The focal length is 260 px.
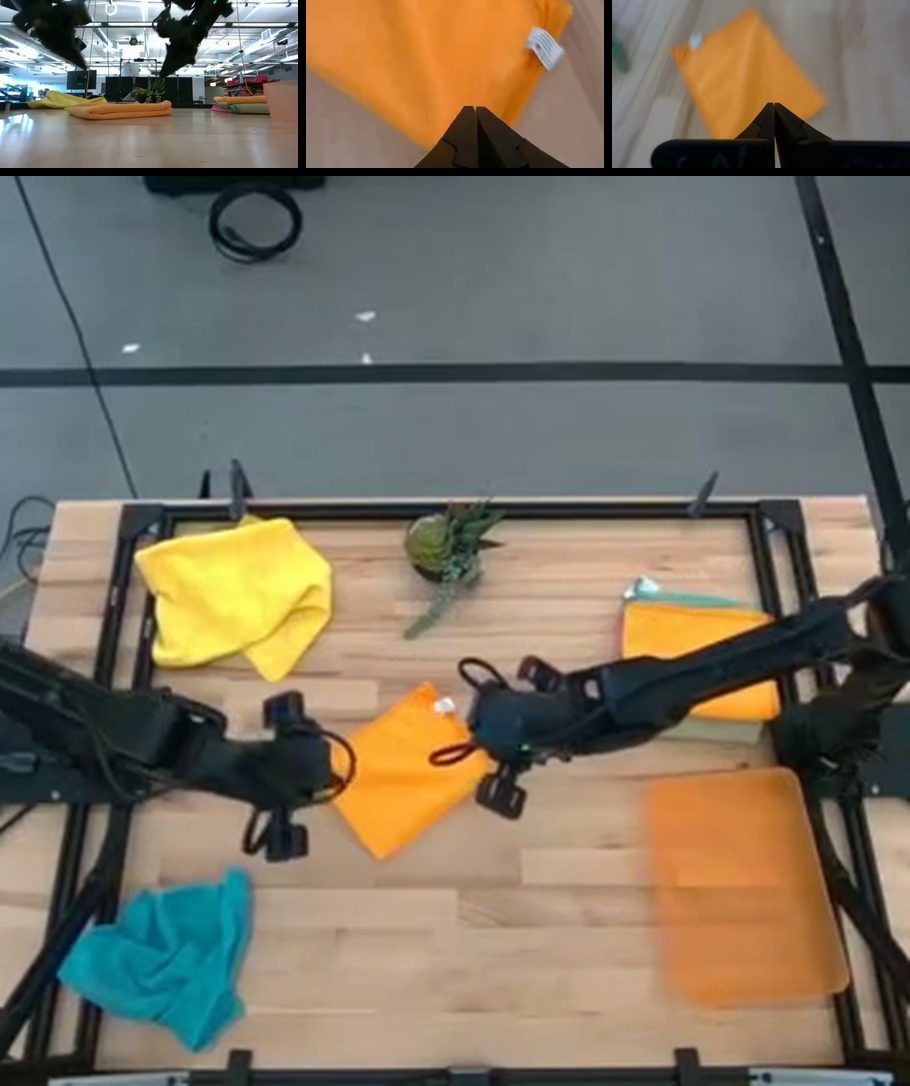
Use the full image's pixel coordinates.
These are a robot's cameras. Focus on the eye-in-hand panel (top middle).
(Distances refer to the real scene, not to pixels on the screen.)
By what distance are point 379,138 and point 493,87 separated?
3.61 inches

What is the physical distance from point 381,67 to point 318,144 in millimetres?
72

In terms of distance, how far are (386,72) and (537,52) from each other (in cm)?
11.9

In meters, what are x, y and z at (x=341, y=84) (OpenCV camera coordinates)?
(-0.089, 0.000, 0.201)

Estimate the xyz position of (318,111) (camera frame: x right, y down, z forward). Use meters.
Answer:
(-0.104, 0.021, 0.196)

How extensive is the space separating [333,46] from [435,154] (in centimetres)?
17.7

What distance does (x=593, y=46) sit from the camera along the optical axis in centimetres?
20.2

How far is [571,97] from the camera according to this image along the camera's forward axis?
0.633 feet

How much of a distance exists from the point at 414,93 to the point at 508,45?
0.271 ft

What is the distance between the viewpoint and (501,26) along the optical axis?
0.209 meters

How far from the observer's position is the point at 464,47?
0.205 metres

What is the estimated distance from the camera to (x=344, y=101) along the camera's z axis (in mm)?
198

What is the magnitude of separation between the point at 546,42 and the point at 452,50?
73 mm

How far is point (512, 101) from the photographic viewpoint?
193mm

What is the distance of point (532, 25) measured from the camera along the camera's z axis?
0.208 m

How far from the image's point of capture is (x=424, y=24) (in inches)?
8.34

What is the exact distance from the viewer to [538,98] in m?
0.193

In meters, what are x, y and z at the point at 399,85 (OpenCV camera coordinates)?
(-0.043, 0.001, 0.199)
